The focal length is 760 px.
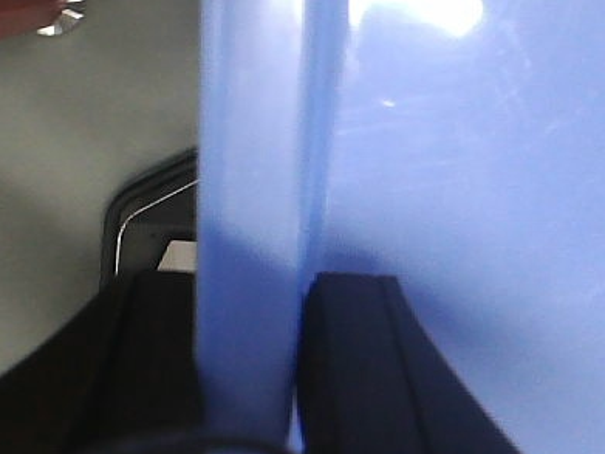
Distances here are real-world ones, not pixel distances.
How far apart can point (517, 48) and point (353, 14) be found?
0.025 meters

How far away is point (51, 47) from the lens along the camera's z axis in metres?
0.918

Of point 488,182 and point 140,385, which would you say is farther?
point 488,182

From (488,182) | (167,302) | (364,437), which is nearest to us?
(364,437)

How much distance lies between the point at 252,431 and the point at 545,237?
5.8 centimetres

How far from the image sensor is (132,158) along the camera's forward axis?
977mm

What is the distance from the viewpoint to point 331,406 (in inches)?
3.33

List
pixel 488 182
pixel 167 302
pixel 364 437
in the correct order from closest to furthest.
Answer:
pixel 364 437
pixel 167 302
pixel 488 182

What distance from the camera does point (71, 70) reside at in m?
0.914

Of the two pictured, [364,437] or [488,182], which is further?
[488,182]

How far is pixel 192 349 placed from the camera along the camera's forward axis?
0.308ft

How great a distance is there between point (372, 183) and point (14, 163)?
88.9cm

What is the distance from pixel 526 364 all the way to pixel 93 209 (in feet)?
2.943

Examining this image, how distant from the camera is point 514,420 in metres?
0.143

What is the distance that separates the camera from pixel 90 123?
93.3 cm

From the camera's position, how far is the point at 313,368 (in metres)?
0.097

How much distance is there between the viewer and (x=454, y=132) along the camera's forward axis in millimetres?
120

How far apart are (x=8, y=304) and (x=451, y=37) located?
95.1 centimetres

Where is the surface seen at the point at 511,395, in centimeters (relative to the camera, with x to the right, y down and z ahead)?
(3.6, 2.9, 14.1)

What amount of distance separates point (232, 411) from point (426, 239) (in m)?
0.045

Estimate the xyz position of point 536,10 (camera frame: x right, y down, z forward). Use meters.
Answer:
(0.034, -0.032, 0.114)

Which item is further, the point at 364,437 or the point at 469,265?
the point at 469,265

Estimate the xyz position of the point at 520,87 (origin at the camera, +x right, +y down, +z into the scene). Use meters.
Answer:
(0.033, -0.021, 0.118)
